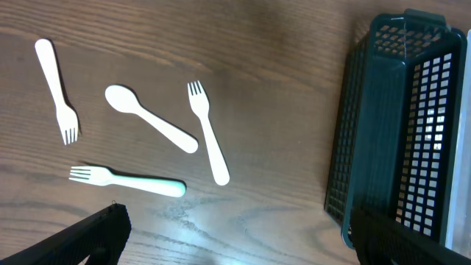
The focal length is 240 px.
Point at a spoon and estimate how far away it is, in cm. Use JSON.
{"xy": [121, 99], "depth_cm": 35.1}
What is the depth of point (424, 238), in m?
0.064
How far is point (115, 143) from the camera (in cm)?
34.9
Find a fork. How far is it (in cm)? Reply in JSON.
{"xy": [68, 120], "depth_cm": 34.5}
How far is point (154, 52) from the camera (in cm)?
36.1
